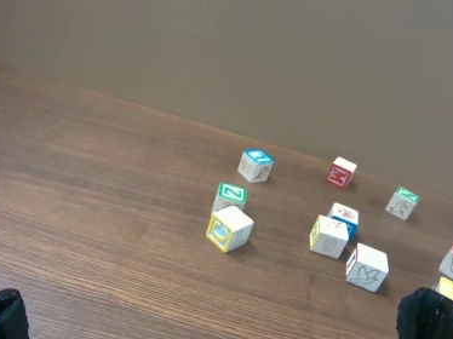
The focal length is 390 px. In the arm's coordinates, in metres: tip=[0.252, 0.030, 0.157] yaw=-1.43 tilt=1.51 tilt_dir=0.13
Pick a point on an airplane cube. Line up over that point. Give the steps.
Airplane cube: at (368, 260)
Spot straight below the gripper: below the image
Error right in the image ~ 0.182 m
Error up in the image ~ 0.219 m
Image right, in the arm's axes = (cos(yaw), sin(yaw)) = (cos(-1.43), sin(-1.43)) = (0.140, -0.990)
Image up, in the arm's axes = (-sin(yaw), cos(yaw)) = (0.990, 0.140)
Move = error right * image right + error up * image up = 0.182 * (0.140, -0.990) + 0.219 * (0.990, 0.140) = (0.242, -0.150) m
New position = tip + move = (0.252, 0.030) + (0.242, -0.150) = (0.494, -0.120) m
Distance to move = sqrt(0.242**2 + (-0.150)**2) = 0.285 m
Lined up to begin with (within 0.02 m)? 0.285 >= 0.02, so no
